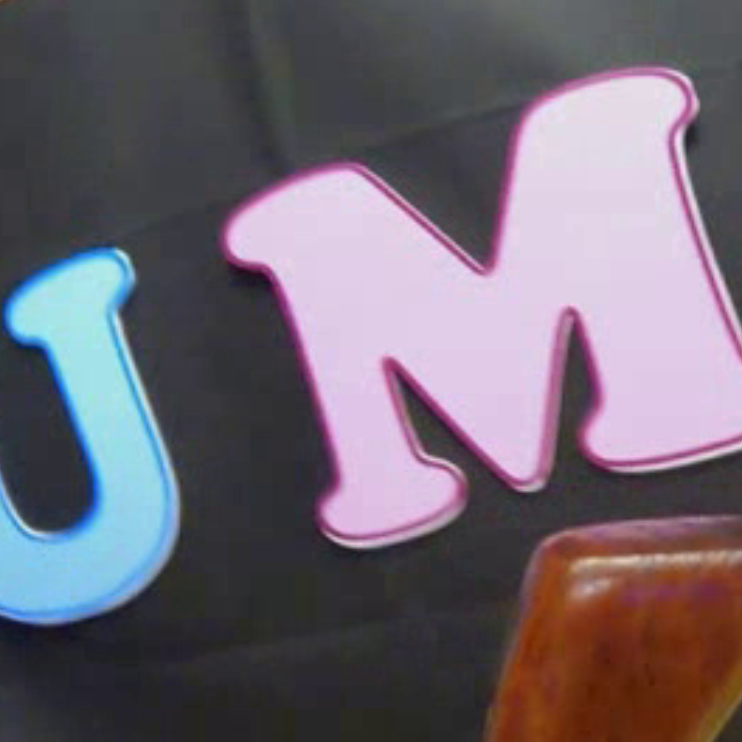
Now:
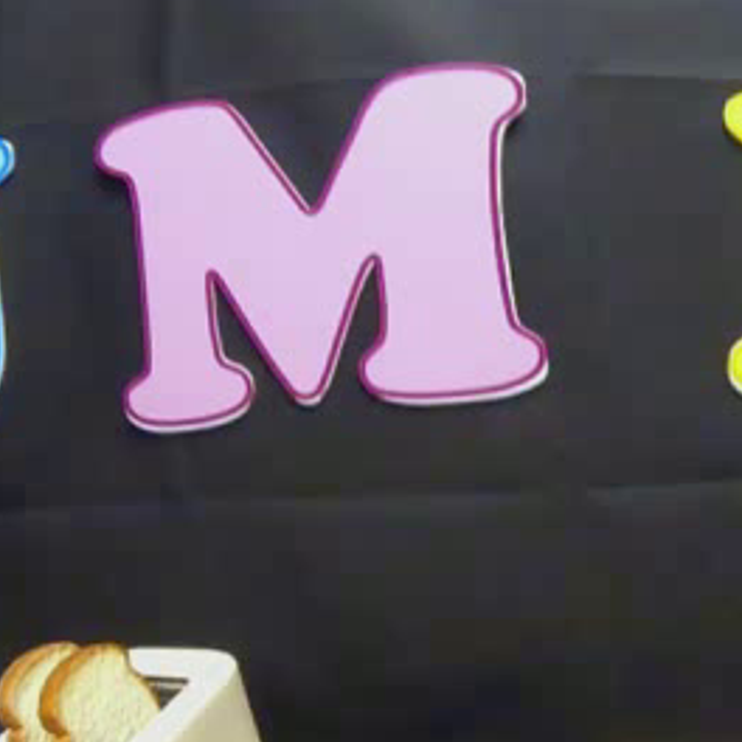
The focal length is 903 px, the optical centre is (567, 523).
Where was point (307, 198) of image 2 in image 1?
[477, 255]
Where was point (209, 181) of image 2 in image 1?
[359, 255]
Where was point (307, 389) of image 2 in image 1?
[525, 473]
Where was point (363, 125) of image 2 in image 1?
[520, 161]
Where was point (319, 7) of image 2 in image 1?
[429, 38]
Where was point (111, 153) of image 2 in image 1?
[239, 243]
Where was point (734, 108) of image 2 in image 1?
out of view
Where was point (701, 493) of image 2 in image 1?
out of view
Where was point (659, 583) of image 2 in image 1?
out of view
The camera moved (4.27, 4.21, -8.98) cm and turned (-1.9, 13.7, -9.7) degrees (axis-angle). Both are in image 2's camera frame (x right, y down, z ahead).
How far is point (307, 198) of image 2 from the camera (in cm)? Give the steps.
Same point in image 1: (477, 255)
Lens distortion: too large to triangulate
Depth: about 66.0 cm
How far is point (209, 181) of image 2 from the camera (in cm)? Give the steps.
Same point in image 1: (359, 255)
Lens distortion: too large to triangulate
Depth: about 64.8 cm
